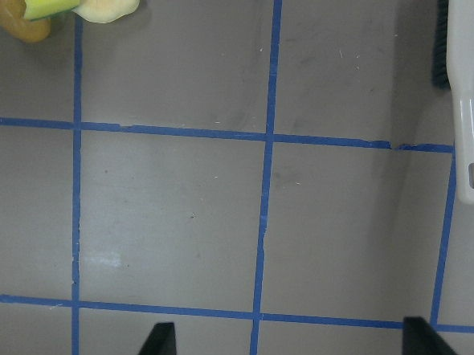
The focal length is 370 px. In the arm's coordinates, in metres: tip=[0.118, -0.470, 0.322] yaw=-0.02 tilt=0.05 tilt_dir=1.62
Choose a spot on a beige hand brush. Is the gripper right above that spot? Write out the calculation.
Beige hand brush: pixel (467, 96)
Spot straight below the gripper: (271, 224)
Offset right in the picture ≈ 0.215 m
Offset up in the picture ≈ 0.145 m
Picture right, in the arm's axes = (cos(yaw), sin(yaw)) = (cos(-0.02), sin(-0.02)) = (1.000, -0.020)
Picture up, in the arm's axes = (-sin(yaw), cos(yaw)) = (0.020, 1.000)
Move = offset right * picture right + offset up * picture up = 0.215 * (1.000, -0.020) + 0.145 * (0.020, 1.000) = (0.218, 0.141) m
Goal = tip + move = (0.118, -0.470) + (0.218, 0.141) = (0.336, -0.329) m
Distance to move = sqrt(0.218^2 + 0.141^2) = 0.260 m
Lined up (within 0.02 m)? 0.260 >= 0.02, so no
